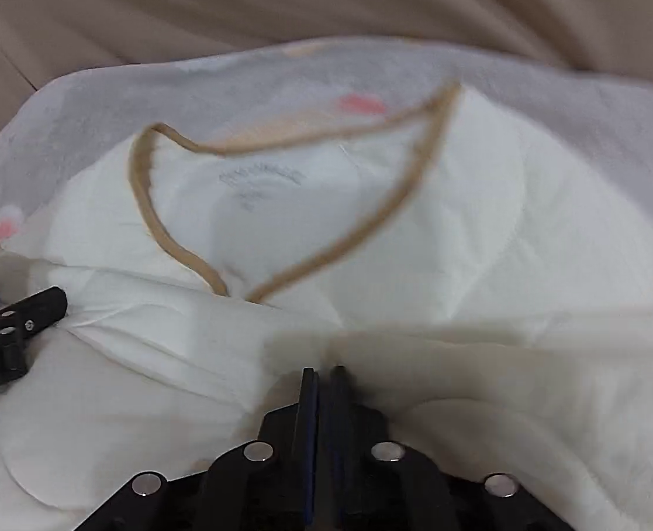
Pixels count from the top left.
1. How much larger is the depth of pixel (351,71) than that of pixel (383,470), in millimetres? No need to be exact. Number only.
179
2. camera to pixel (144,365) longer than camera to pixel (386,452)?
yes
3. Give the depth of pixel (237,31) relative to the camera. Give it in millimetres. No need to be exact. Number only.
287
